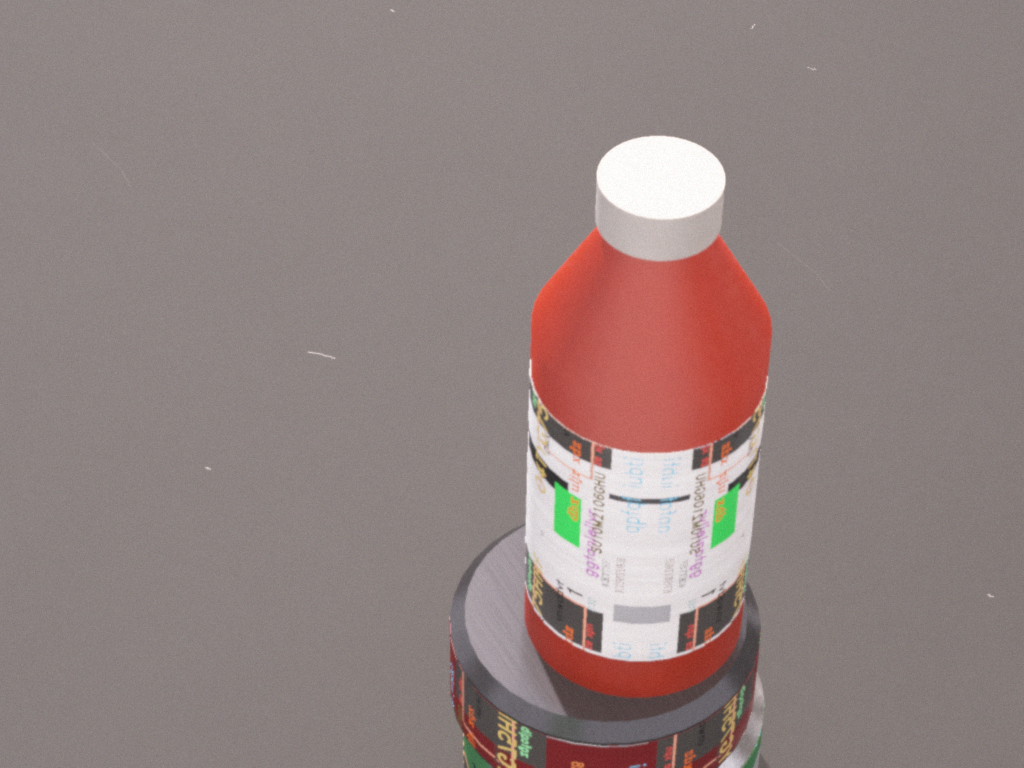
### which one is more distant point [276, 314] or point [590, 606]
(A) point [276, 314]
(B) point [590, 606]
A

### is point [621, 122] behind the bottle at [644, 432] depth-wise
(A) No
(B) Yes
B

### How big is the depth gap between point [960, 471] and point [530, 743]?
(A) 7.2 centimeters
(B) 15.7 centimeters
B

